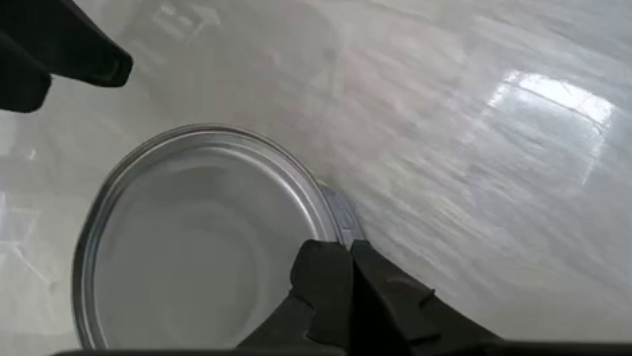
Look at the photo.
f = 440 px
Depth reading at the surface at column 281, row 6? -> 0.151 m
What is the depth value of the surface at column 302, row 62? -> 0.145 m
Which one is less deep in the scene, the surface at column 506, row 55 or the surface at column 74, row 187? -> the surface at column 506, row 55
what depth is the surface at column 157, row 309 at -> 0.133 m
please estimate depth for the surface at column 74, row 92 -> 0.194 m
